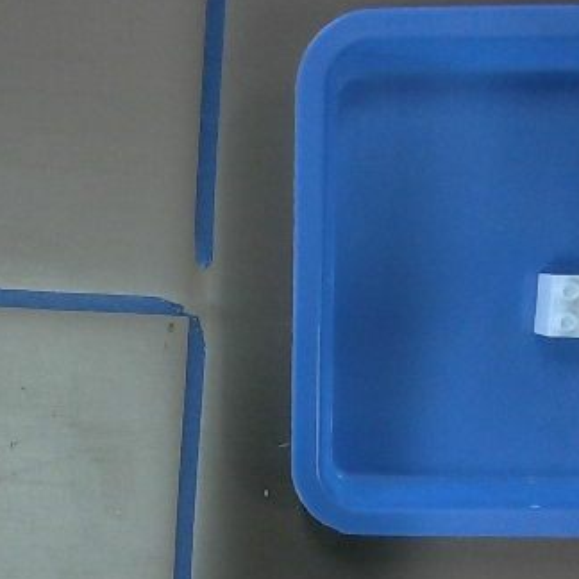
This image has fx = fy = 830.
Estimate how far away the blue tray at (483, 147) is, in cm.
41.9
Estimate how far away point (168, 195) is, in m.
0.45
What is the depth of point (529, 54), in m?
0.42
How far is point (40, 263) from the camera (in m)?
0.46
